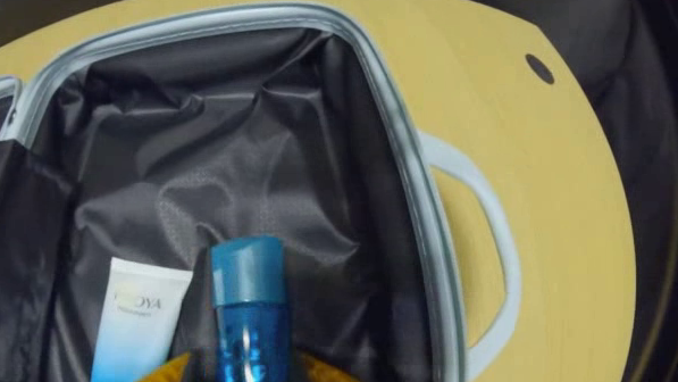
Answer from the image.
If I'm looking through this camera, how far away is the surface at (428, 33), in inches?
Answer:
12.9in.
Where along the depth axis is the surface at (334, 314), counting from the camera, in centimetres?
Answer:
Its depth is about 17.0cm.
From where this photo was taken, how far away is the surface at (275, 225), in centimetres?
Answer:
Somewhere near 19.0cm.
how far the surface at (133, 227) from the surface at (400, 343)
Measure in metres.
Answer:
I'd say 0.162m.
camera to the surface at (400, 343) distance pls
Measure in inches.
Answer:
It's roughly 5.4in from the lens.
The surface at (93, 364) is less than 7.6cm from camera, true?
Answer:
no
